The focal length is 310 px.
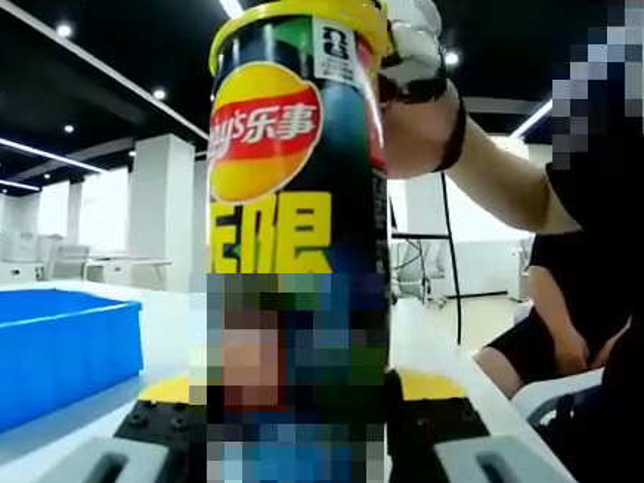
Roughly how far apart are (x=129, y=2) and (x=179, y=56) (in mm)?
977

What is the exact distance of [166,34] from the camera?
87.46 inches

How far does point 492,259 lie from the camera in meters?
4.278

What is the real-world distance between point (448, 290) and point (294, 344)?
454.0 cm

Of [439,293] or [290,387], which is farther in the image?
[439,293]

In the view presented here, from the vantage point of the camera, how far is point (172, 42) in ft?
7.726

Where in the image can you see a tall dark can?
[296, 265]

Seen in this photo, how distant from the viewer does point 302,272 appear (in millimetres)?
84

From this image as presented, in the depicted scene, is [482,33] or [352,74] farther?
[482,33]

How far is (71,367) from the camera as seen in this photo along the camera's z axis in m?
0.165

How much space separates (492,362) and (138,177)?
15.942 ft

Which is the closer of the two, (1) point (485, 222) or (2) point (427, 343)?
(2) point (427, 343)

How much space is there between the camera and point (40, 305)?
0.822ft

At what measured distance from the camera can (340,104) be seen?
0.092 m

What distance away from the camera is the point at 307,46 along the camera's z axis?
8.9cm

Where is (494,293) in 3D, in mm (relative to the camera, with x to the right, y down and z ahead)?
(2700, 832, 4287)

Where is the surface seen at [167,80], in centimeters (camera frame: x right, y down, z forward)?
(-181.8, -190.6, 299.4)

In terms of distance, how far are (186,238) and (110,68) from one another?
276.3cm
